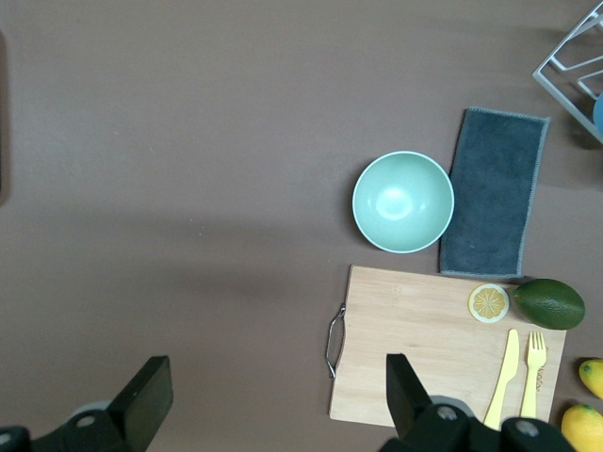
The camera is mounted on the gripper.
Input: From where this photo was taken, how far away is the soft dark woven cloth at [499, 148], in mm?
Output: 514 millimeters
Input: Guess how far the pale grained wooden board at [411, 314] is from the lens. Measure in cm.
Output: 53.0 centimeters
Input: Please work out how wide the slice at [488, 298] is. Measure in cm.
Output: 5.9 centimeters
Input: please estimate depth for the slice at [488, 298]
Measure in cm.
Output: 52.7 centimeters
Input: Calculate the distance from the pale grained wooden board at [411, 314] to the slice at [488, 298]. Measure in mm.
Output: 114 millimeters
